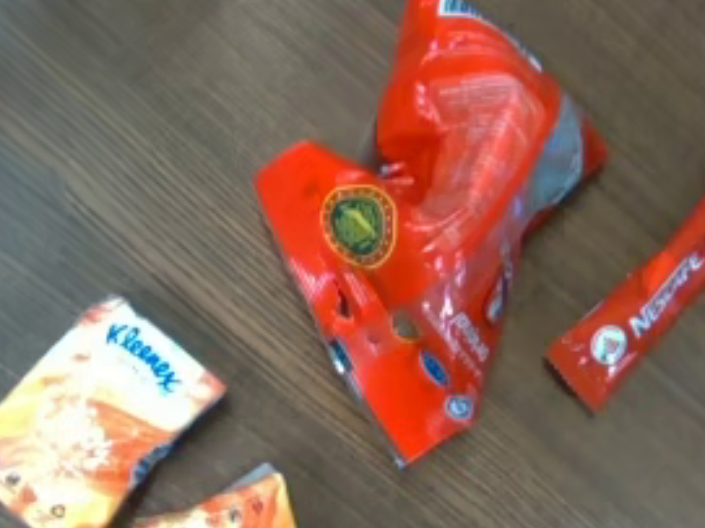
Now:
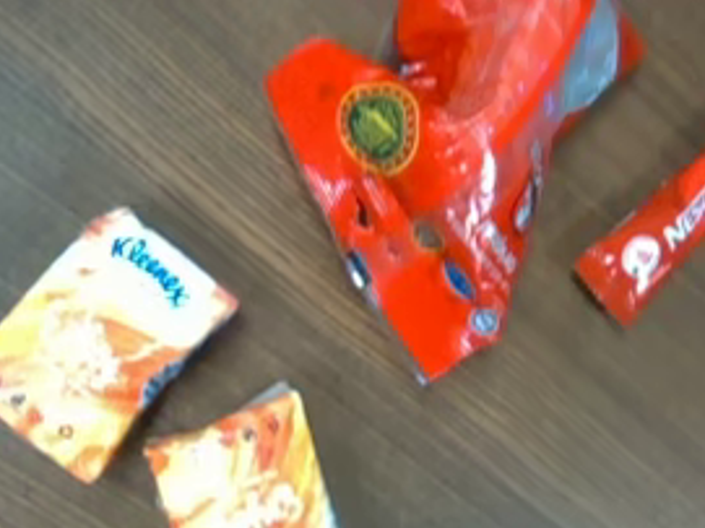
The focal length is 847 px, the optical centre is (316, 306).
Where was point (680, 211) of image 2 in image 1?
[644, 302]
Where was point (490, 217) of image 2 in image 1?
[463, 309]
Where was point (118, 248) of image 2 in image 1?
[113, 335]
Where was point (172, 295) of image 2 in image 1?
[163, 380]
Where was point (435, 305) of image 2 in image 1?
[413, 392]
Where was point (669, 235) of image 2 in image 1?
[635, 324]
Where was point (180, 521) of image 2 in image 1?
out of view
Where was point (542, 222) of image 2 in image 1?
[514, 312]
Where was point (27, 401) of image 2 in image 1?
[21, 481]
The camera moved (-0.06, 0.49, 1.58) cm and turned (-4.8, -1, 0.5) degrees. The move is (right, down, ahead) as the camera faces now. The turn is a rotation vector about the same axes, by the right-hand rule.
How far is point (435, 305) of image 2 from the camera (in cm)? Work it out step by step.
Match in image 1: (413, 392)
Lens distortion: small
Corrected for the turn = (413, 392) rotated by (4.8, 1, -0.5) degrees = (428, 320)
Disparity in y = 320 - 305 = 15 px
Pixels from centre = 320 - 306 = 14 px
Depth = (focal length * move down - pixels from centre * move ahead) / disparity = (847 * 0.49 - 14 * 1.58) / 15 = (415.03 - 22.12) / 15 = 392.91 / 15 = 26.2 cm
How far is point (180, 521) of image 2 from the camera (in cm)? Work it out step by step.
Match in image 1: out of view, so can't triangulate
Depth ≈ 25.5 cm
